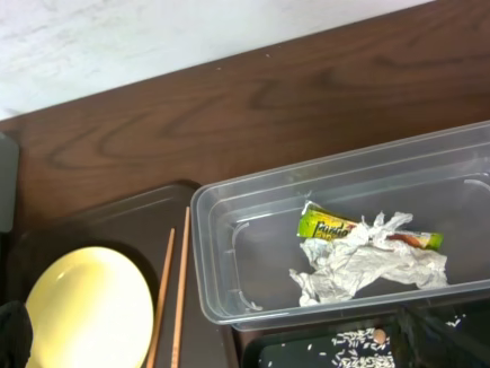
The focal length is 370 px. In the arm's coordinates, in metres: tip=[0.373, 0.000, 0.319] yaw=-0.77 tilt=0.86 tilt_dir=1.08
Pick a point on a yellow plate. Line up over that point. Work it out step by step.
Yellow plate: at (90, 299)
Going straight down, the gripper lands at: (301, 348)
Gap right in the image ≈ -0.256 m
Gap up in the image ≈ 0.057 m
Image right, in the arm's axes = (cos(yaw), sin(yaw)) = (cos(-0.77), sin(-0.77)) = (0.718, -0.696)
Image up, in the arm's axes = (-sin(yaw), cos(yaw)) = (0.696, 0.718)
Move = gap right × image right + gap up × image up = -0.256 × (0.718, -0.696) + 0.057 × (0.696, 0.718) = (-0.144, 0.219) m
Target = tip + move = (0.373, 0.000) + (-0.144, 0.219) = (0.229, 0.219) m
Distance to move = √((-0.144)² + 0.219²) = 0.262 m
Lined up before the move (within 0.02 m)? 0.262 ≥ 0.02, so no
